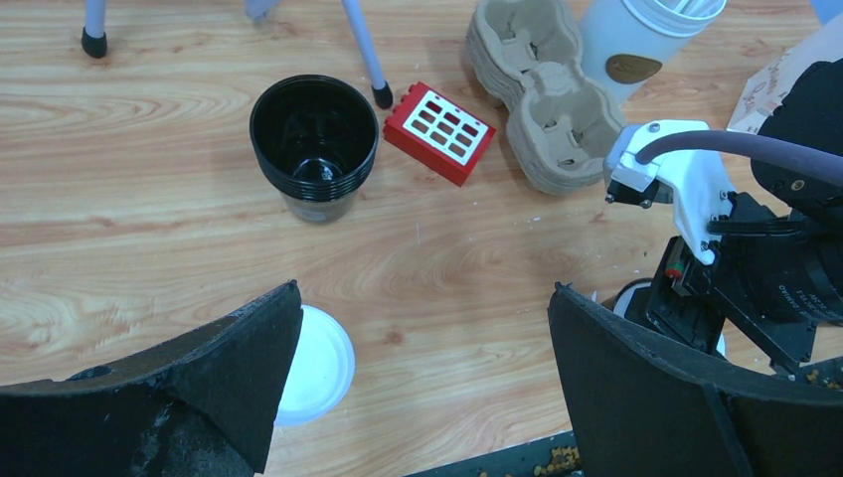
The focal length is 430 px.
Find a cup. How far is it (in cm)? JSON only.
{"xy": [314, 133], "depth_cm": 36.2}
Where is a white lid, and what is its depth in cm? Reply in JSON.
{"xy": [320, 377], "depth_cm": 33.3}
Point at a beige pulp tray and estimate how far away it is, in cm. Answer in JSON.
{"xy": [566, 123], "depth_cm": 45.6}
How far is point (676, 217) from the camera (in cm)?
22.2
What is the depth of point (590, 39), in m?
0.446
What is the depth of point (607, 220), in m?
0.481
